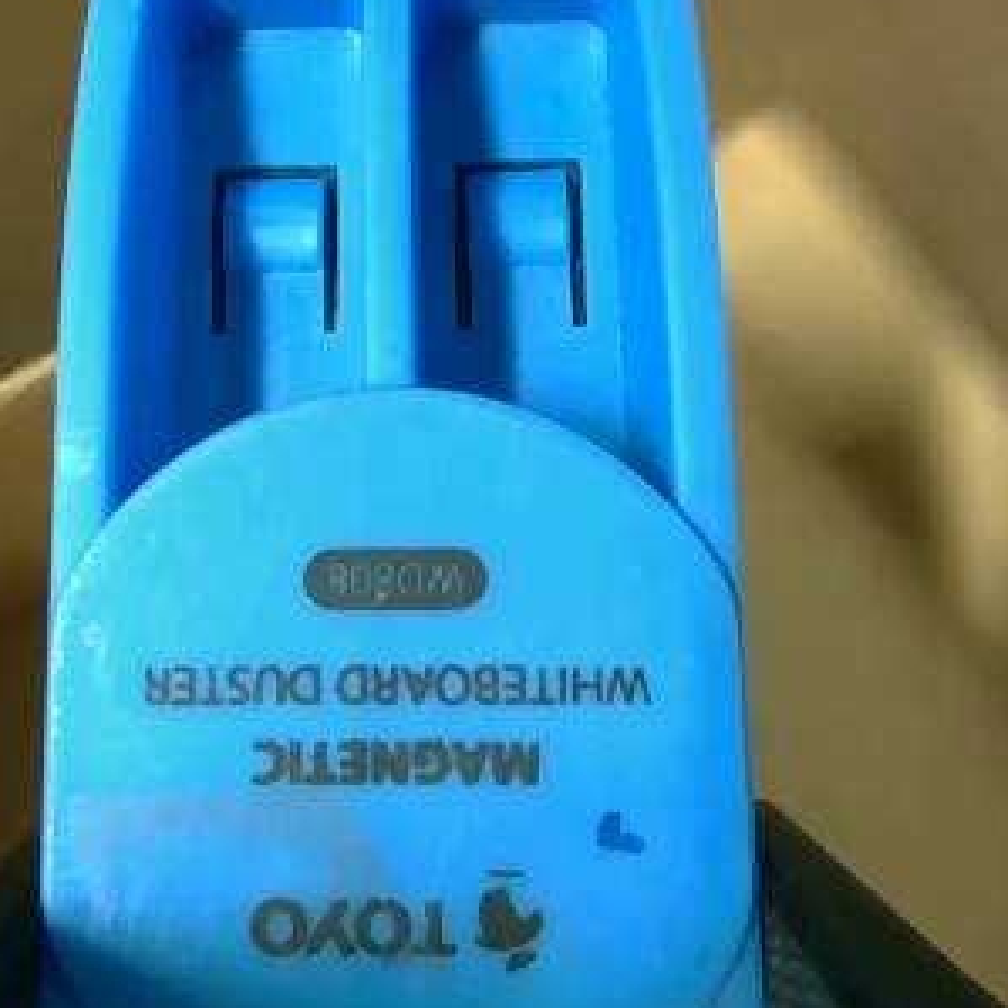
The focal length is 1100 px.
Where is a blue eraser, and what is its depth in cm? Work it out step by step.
Pixel: (399, 820)
Edges: (55, 509), (733, 509)
Size in pixels = 733 - 55 = 678 px
Real size: about 5.0 cm
Depth = focal length * real size / size in pixels = 1100 * 5.0 / 678 = 8.1 cm
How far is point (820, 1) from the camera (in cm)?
33.6
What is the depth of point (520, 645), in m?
0.08
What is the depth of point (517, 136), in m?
0.10
